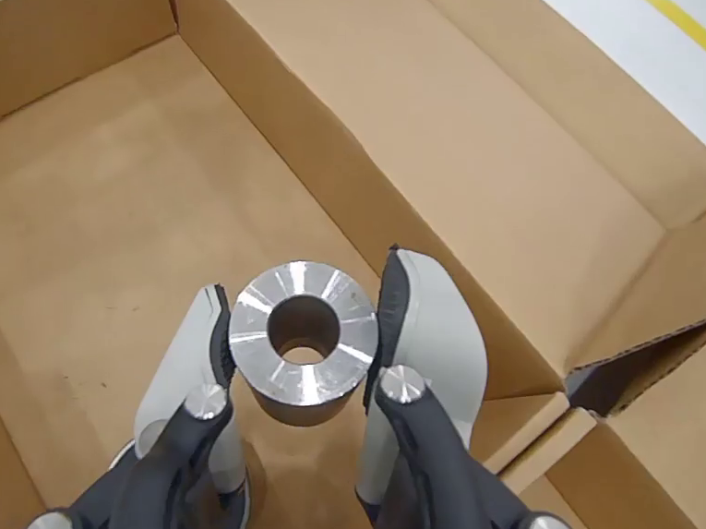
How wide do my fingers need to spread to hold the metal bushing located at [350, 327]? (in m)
0.038 meters
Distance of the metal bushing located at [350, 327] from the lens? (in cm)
11.5 centimeters
